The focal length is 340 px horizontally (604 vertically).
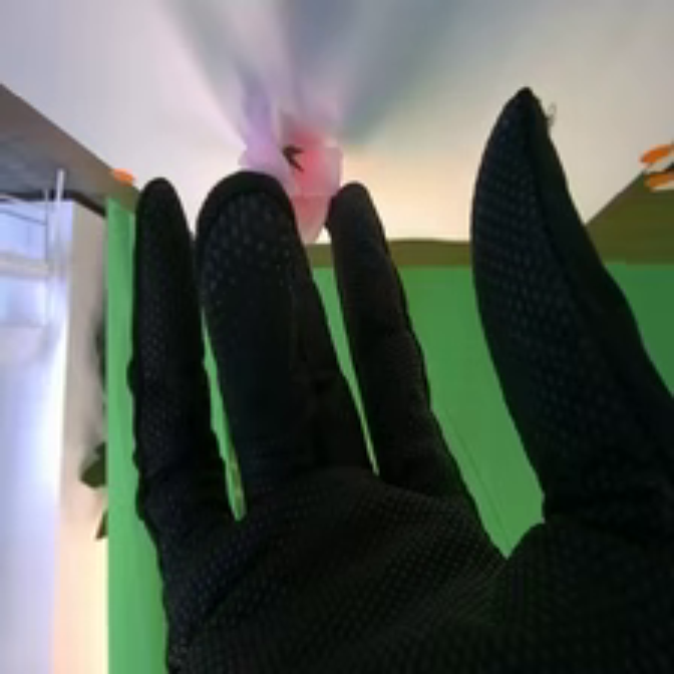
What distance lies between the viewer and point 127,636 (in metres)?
0.675

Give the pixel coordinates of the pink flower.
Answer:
(305, 163)

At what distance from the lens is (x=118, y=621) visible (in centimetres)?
67.9

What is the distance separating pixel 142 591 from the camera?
0.675 m

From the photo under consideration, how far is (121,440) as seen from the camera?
0.687 metres
